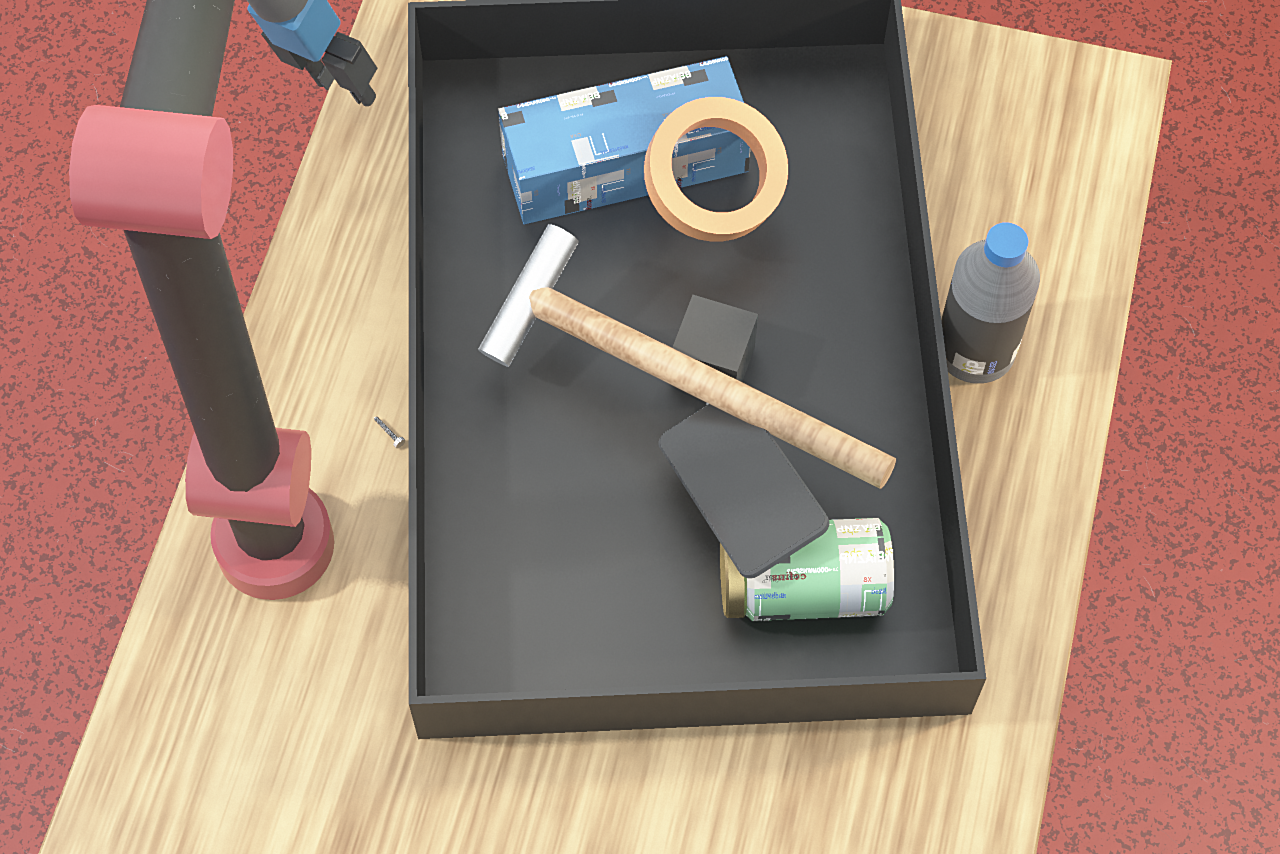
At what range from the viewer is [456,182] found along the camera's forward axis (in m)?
1.784

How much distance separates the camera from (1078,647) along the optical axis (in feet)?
8.303

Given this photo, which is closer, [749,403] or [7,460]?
[749,403]

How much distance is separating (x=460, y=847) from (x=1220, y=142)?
5.612 feet

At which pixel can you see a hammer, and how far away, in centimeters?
[664,362], 162.1 centimeters

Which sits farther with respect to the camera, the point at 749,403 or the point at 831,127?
the point at 831,127

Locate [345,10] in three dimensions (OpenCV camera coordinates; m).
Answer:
(-0.395, -0.559, 2.935)

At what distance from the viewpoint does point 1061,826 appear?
2.436 m

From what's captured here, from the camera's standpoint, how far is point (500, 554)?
163.6 centimetres

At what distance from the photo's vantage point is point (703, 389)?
1612mm

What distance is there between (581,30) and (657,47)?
6.9 centimetres

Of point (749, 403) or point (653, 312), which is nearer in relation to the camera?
point (749, 403)

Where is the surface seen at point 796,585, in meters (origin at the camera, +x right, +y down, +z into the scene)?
(0.111, 0.113, 1.559)

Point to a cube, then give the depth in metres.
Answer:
(718, 336), 1.660 metres

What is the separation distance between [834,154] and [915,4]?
1.215 m

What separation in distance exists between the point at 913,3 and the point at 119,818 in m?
1.791

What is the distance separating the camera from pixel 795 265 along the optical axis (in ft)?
5.742

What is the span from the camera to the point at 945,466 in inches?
63.78

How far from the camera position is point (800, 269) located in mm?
1748
